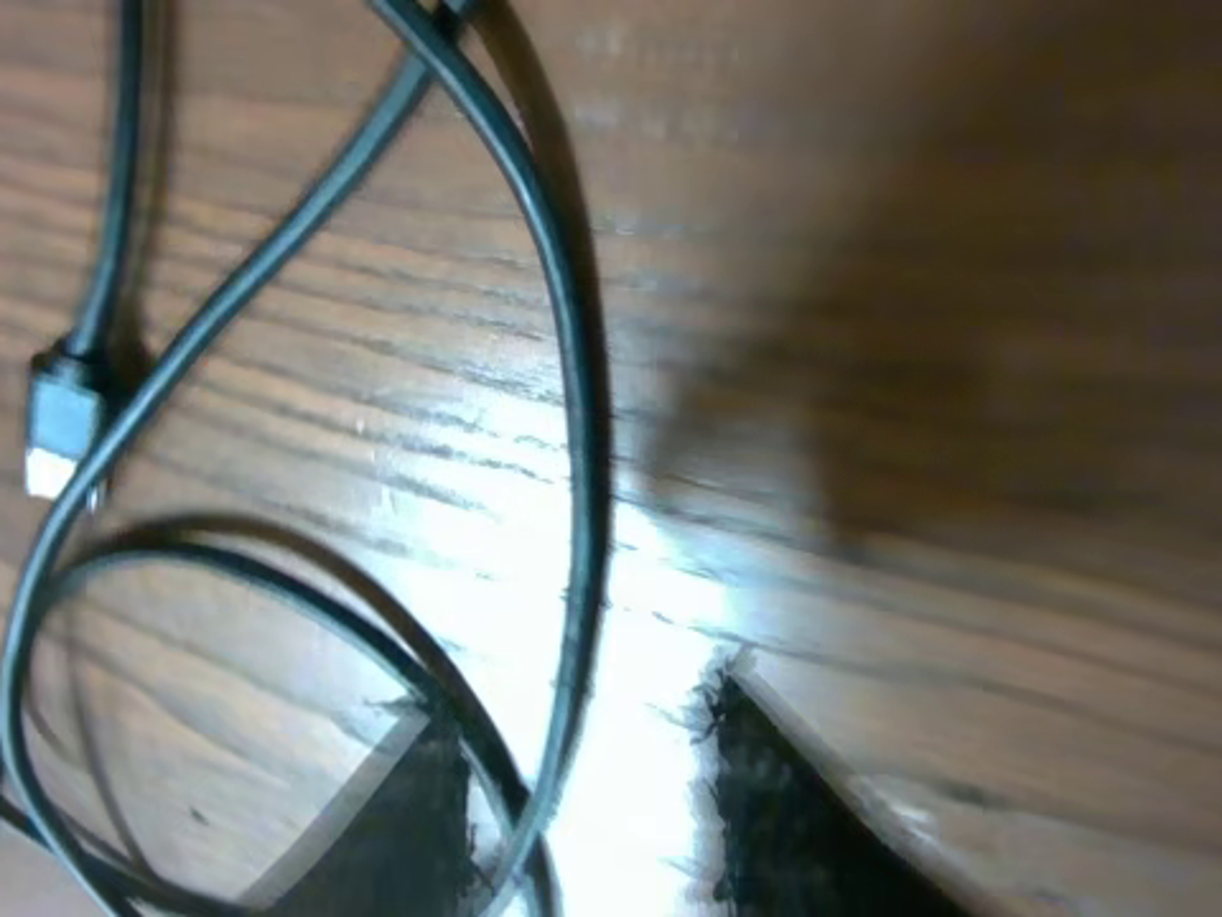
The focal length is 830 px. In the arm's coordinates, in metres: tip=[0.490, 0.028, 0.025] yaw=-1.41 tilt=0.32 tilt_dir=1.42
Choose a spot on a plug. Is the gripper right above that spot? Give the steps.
Plug: pixel (75, 393)
Going straight down, the gripper lands at: (634, 618)
Error right in the picture: about -0.096 m
Error up in the picture: about 0.028 m
Picture right, in the arm's axes = (cos(yaw), sin(yaw)) = (cos(-1.41), sin(-1.41)) = (0.160, -0.987)
Picture up, in the arm's axes = (-sin(yaw), cos(yaw)) = (0.987, 0.160)
Move = error right * picture right + error up * picture up = -0.096 * (0.160, -0.987) + 0.028 * (0.987, 0.160) = (0.012, 0.099) m
New position = tip + move = (0.490, 0.028) + (0.012, 0.099) = (0.502, 0.127) m
Length of the move = sqrt(0.012^2 + 0.099^2) = 0.100 m
Lined up (within 0.02 m)? 0.100 >= 0.02, so no
